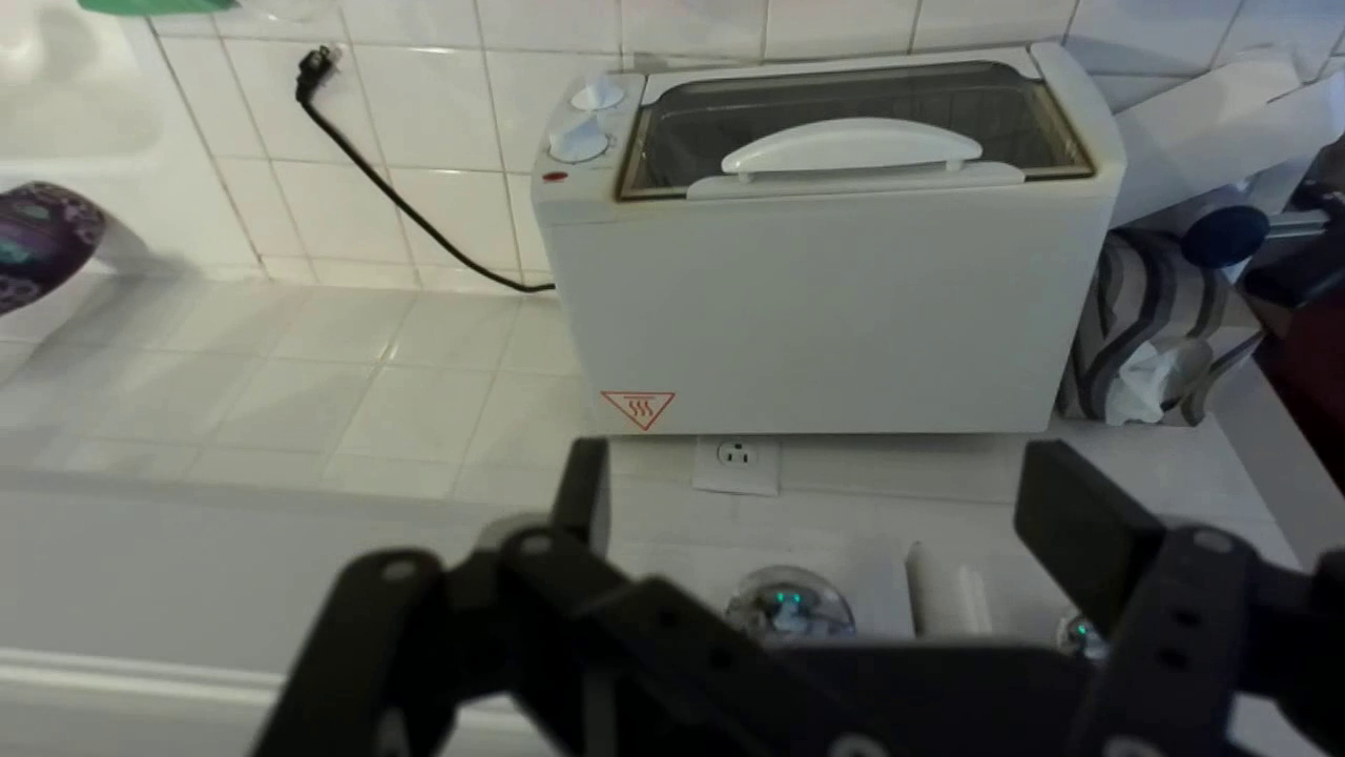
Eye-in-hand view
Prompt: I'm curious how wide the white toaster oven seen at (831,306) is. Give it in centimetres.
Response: Just about 34.6 centimetres.

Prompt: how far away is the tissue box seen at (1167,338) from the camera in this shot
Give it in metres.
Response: Looks like 0.610 metres.

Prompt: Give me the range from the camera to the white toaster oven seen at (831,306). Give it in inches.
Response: Roughly 20.5 inches from the viewpoint.

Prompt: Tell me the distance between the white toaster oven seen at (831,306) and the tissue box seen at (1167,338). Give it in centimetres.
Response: 29.7 centimetres or so.

